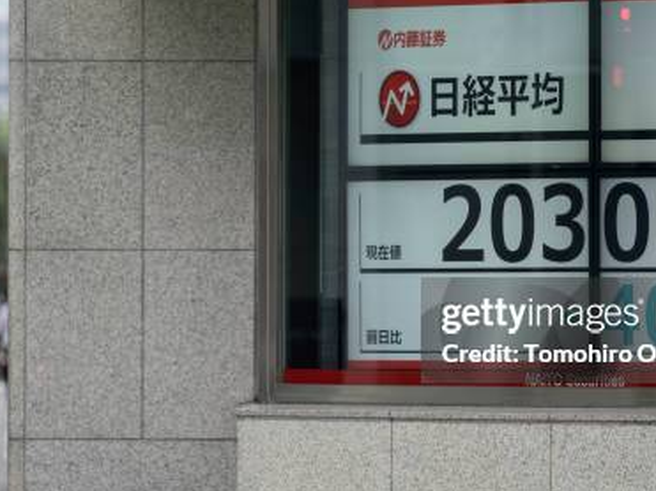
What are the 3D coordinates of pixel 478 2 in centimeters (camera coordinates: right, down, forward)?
(76, -124, 1043)

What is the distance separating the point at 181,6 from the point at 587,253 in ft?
8.36

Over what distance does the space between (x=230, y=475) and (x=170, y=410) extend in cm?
47

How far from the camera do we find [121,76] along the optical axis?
1095 cm

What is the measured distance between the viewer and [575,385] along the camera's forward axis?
10.2m

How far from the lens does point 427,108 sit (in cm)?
1050

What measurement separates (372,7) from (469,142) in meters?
0.85

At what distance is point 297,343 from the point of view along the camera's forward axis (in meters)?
10.5

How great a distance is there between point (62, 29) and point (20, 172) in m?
0.80

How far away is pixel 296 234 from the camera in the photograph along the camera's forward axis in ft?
34.6

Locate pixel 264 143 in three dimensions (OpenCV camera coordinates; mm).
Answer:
(-327, -523, 10547)

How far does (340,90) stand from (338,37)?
0.27 metres

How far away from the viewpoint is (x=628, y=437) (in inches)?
387

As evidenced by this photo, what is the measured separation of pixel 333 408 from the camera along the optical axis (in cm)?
1016

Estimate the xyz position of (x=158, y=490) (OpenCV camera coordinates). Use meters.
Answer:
(-0.90, 1.30, 10.92)

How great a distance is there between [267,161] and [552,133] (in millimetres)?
1456

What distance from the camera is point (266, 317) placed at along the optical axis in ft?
34.6

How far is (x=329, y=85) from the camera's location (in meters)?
10.5
